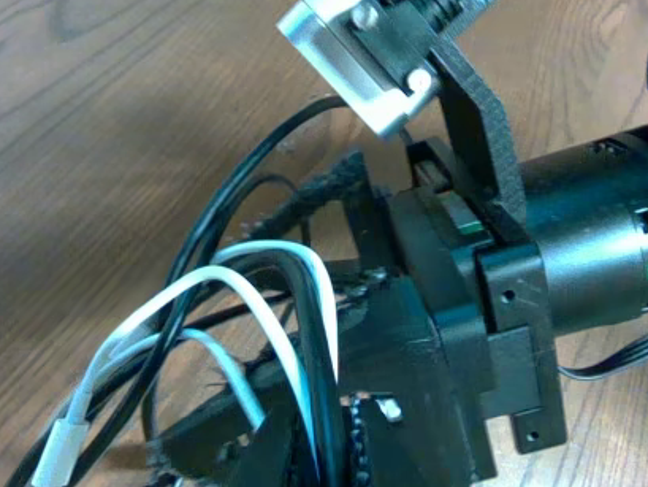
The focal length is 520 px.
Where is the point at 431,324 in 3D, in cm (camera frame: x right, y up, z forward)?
(2.3, -1.7, 11.1)

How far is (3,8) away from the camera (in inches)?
17.20

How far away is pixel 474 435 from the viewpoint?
0.122 meters

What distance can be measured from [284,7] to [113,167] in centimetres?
23.9

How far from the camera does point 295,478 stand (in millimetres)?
75

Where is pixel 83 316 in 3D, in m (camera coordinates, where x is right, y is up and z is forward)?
(-0.161, -0.049, 0.344)

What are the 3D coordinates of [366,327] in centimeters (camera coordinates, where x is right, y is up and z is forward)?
(0.9, -1.8, 11.2)

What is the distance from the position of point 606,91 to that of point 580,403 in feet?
1.142

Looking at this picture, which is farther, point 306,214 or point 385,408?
point 306,214

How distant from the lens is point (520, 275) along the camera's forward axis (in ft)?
0.403

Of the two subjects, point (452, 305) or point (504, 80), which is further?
point (504, 80)

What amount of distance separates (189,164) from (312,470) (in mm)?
362

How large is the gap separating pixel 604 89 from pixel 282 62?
0.351 m

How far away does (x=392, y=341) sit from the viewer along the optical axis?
0.358 ft

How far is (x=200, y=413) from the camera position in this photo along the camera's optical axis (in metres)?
0.133

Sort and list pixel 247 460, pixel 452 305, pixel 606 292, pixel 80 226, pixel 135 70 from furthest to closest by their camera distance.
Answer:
1. pixel 135 70
2. pixel 80 226
3. pixel 606 292
4. pixel 452 305
5. pixel 247 460

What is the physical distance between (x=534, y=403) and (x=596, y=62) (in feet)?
1.831

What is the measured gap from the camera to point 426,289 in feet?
0.395

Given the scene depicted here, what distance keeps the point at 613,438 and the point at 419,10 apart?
38.6cm

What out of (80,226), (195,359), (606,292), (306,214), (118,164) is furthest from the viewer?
(118,164)

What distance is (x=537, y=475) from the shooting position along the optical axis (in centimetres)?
36.2

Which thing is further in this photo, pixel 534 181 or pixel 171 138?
pixel 171 138

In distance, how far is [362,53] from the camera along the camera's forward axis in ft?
0.405
